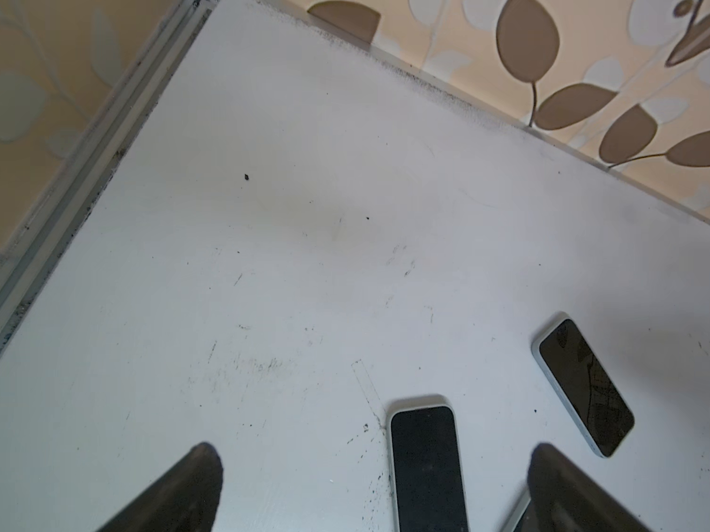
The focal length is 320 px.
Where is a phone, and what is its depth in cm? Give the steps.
Location: (425, 466)
Opposite edges: (393, 488), (462, 482)
Apparent size = sqrt((462 - 393)^2 + (488 - 482)^2) = 69 px
Physical size ≈ 7.1 cm
Depth = focal length * physical size / apparent size = 320 * 7.1 / 69 = 32.9 cm
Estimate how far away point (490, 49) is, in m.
0.432
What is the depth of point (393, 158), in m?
0.408
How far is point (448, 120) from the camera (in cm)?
44.9
